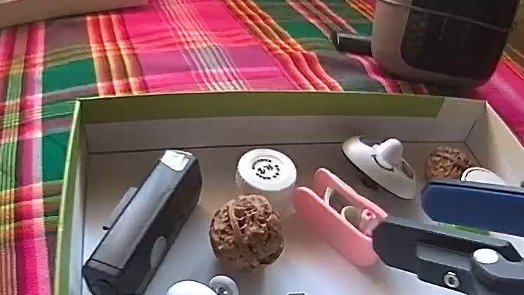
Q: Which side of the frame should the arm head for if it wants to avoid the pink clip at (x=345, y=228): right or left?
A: left
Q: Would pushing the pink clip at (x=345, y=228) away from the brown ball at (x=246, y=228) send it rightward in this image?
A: yes
